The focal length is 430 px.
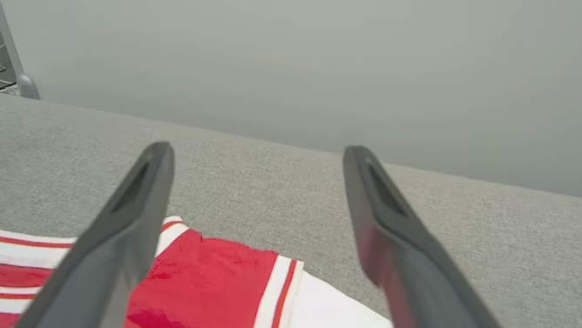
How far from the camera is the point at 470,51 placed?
48.1cm

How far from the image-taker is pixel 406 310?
76 mm

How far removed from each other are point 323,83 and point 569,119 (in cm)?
27.3

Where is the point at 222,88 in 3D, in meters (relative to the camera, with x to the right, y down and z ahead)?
(-0.101, -0.111, 0.622)

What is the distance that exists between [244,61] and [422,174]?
0.301 metres

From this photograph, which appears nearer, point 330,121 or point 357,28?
point 357,28

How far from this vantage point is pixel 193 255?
265 mm

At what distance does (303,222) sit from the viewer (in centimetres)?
31.0

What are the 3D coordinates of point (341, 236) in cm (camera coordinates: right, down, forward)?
(3.3, 4.8, 30.1)

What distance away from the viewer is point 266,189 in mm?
339

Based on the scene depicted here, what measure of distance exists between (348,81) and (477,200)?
9.67 inches

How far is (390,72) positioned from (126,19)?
0.393 meters

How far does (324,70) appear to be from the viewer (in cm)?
54.9

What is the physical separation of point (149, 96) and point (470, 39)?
0.478 metres

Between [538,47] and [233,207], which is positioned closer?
[233,207]

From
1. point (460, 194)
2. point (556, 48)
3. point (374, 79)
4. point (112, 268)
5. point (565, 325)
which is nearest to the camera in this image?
point (112, 268)

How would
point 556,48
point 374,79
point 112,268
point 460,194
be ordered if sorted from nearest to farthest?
point 112,268
point 460,194
point 556,48
point 374,79

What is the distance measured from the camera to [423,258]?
3.14 inches

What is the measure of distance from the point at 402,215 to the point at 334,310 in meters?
0.173

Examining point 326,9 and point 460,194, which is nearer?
point 460,194

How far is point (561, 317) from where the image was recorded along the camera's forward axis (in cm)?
26.2

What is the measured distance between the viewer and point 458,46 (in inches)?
18.92

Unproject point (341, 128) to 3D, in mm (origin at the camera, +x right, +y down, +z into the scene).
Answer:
(68, -49, 592)
